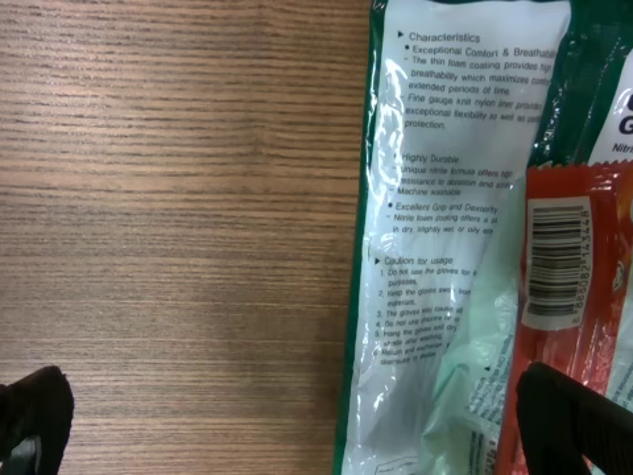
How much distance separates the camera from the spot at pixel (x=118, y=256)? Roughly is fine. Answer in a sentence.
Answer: The spot at pixel (x=118, y=256) sits about 15 centimeters away.
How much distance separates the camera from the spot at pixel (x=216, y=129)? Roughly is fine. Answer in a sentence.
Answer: The spot at pixel (x=216, y=129) sits about 14 centimeters away.
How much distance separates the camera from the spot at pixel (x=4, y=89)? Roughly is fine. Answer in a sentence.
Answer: The spot at pixel (x=4, y=89) sits about 13 centimeters away.
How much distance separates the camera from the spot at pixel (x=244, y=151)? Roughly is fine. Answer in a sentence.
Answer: The spot at pixel (x=244, y=151) sits about 14 centimeters away.
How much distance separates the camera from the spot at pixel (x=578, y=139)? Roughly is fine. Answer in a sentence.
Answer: The spot at pixel (x=578, y=139) sits about 14 centimeters away.
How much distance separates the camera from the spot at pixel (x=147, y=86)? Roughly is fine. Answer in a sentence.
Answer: The spot at pixel (x=147, y=86) sits about 13 centimeters away.
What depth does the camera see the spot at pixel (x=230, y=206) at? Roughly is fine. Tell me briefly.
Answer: Roughly 14 centimeters.
